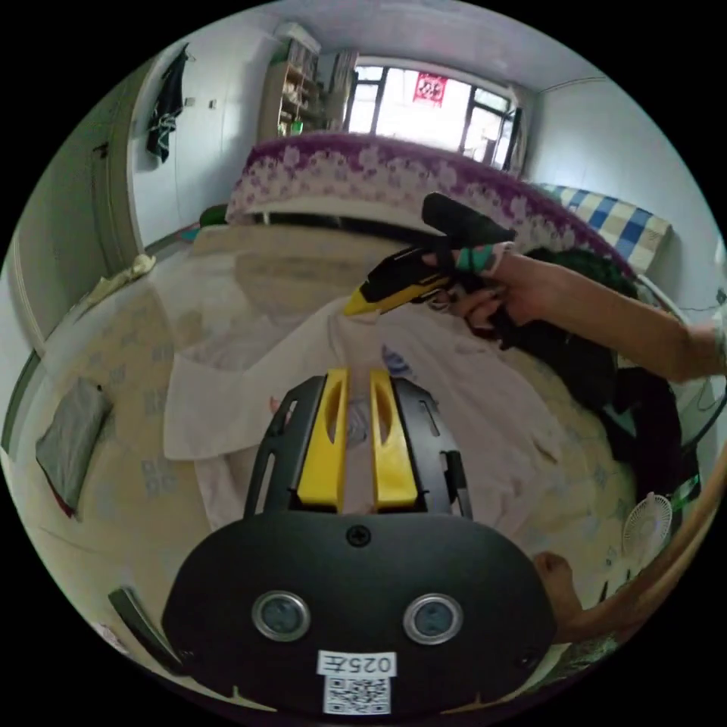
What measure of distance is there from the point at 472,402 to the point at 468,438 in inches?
3.89

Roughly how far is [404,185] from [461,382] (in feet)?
2.940

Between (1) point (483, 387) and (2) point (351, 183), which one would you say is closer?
(1) point (483, 387)

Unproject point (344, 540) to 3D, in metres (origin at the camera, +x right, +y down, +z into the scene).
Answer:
(-0.006, 0.044, 0.045)

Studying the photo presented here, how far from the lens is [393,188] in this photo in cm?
74.9

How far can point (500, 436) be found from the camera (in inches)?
16.50

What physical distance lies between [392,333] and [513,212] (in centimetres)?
93.6

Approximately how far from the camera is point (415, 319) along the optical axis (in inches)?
23.89

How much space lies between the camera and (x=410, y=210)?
809 mm

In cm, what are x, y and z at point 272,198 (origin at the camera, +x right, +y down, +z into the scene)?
(-48.1, -87.6, 80.0)

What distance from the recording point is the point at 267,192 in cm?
77.9

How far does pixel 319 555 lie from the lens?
0.135ft

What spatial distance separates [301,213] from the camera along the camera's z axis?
0.877 meters

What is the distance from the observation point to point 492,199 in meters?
0.693

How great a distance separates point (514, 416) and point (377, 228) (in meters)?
1.009

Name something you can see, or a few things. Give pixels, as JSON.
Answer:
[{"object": "purple floral headboard", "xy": [379, 170]}, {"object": "pale patterned bed", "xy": [129, 363]}]

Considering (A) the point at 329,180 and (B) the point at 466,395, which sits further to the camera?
(A) the point at 329,180

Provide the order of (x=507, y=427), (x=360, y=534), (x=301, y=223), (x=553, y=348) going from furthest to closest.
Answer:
1. (x=301, y=223)
2. (x=553, y=348)
3. (x=507, y=427)
4. (x=360, y=534)
